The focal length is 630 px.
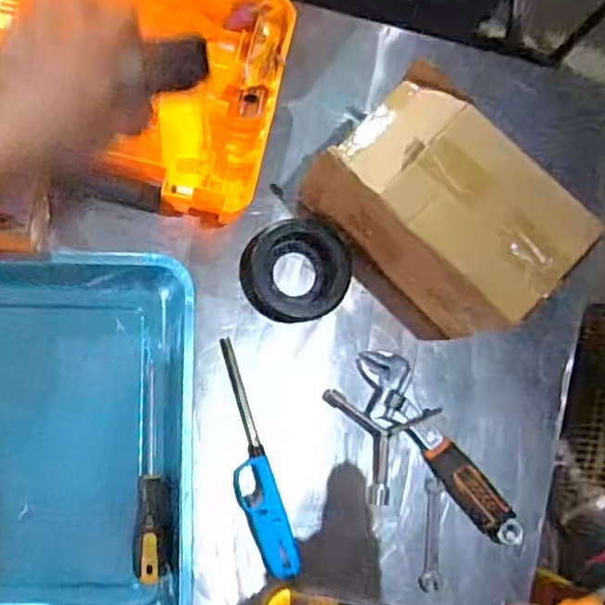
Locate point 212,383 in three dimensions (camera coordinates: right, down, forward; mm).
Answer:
(-100, 91, 688)

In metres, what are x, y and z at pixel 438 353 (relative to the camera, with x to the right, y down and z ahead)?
(0.142, 0.062, 0.751)

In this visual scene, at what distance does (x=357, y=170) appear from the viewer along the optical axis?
657 millimetres

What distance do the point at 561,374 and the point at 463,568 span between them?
0.788 feet

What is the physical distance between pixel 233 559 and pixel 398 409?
0.243 meters

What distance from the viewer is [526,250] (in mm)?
651

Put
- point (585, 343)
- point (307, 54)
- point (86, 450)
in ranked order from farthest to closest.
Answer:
point (585, 343) > point (307, 54) > point (86, 450)

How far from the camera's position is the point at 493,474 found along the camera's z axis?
74.3 centimetres

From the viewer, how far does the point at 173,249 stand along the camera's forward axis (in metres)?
0.701

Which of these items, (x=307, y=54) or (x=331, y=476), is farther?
(x=307, y=54)

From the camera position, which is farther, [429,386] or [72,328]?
[429,386]

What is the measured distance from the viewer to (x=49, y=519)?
1.974 feet

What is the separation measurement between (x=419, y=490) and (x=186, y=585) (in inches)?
10.84

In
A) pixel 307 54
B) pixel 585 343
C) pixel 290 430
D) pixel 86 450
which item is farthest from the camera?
pixel 585 343

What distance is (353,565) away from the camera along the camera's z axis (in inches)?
26.89

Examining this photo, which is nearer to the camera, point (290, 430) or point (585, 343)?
point (290, 430)

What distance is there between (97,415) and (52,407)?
4.9 centimetres

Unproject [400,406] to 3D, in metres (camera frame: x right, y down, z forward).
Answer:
(0.100, 0.117, 0.719)

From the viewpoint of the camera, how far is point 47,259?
63.1 cm

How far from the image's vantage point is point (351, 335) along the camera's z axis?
2.390 feet

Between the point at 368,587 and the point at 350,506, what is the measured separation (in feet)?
0.292

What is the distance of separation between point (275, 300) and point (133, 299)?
0.159 meters

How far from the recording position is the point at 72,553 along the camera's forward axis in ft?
1.961
